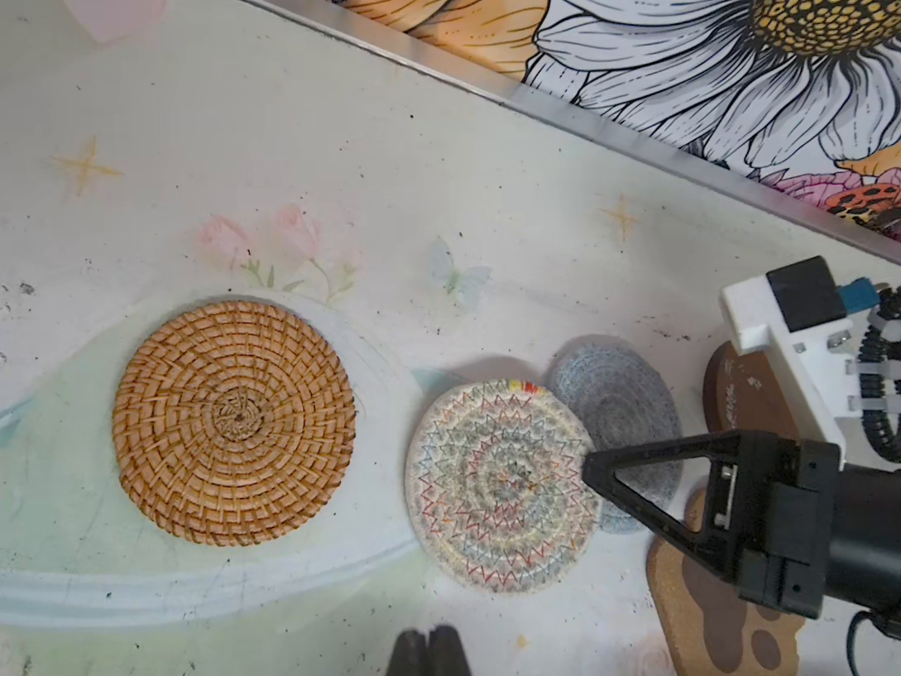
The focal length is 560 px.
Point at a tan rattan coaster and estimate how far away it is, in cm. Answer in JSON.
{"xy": [237, 404], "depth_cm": 26.0}
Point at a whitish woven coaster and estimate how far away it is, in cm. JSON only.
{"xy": [501, 504], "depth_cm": 29.5}
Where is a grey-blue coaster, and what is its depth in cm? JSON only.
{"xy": [606, 383], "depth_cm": 34.8}
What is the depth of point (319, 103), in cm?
32.7
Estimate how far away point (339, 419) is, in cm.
27.7
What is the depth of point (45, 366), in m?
0.240
